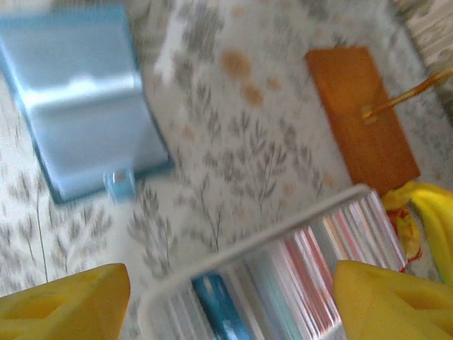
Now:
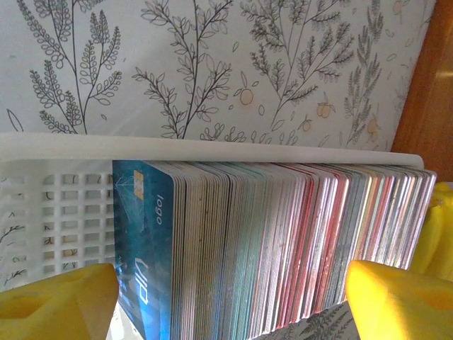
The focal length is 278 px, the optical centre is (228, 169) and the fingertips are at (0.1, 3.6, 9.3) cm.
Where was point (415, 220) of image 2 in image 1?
[380, 225]
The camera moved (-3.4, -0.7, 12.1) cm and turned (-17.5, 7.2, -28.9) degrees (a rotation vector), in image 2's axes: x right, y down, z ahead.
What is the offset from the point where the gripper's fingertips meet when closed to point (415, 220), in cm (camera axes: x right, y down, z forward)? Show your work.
Same point in image 1: (380, 225)
Lens distortion: small
With the camera's turn undone = (380, 225) rotated by (17.5, -7.2, 28.9) degrees = (312, 194)
Shift in x = 312 − 415 = -103 px
Pixels from centre = 312 − 228 = 84 px
Depth = (focal length × move right − pixels from centre × move ahead) / shift = (278 × (-3.4) − 84 × 12.1) / (-103) = (-945.2 − 1016.4) / (-103) = -1961.6 / (-103) = 19.0 cm
Right of the camera ≈ 13.0 cm
Down from the camera ≈ 3.5 cm
Offset = (right, down, depth) − fingertips = (13.0, 3.5, 19.0) − (0.1, 3.6, 9.3) = (12.9, -0.1, 9.7) cm
Would closing now pinch that exact spot? no
